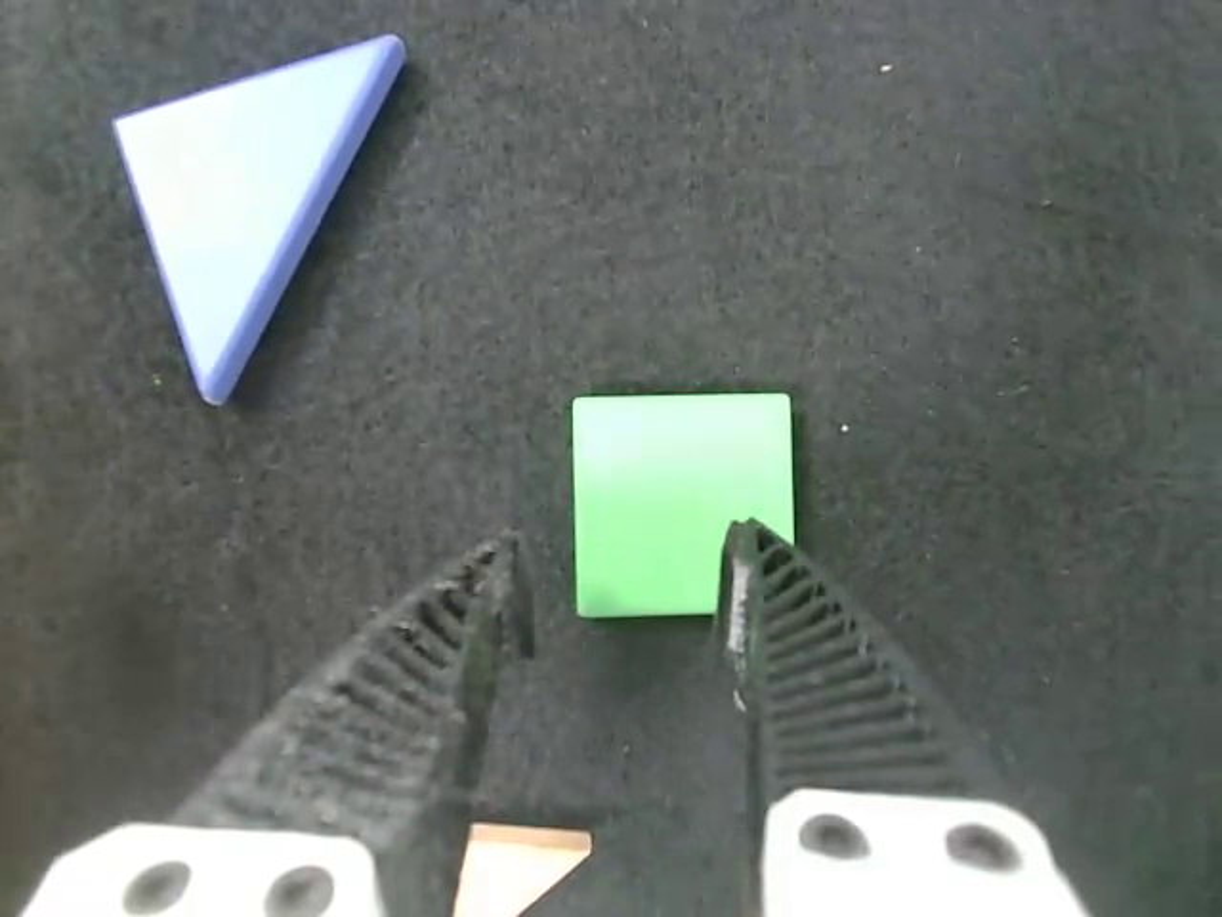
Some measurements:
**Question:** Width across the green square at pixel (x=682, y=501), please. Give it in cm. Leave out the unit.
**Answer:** 3.6

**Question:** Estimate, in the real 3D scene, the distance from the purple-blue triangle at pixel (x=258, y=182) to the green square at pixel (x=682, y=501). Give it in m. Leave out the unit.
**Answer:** 0.086

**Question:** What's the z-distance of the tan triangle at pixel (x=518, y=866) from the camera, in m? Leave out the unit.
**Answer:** 0.140

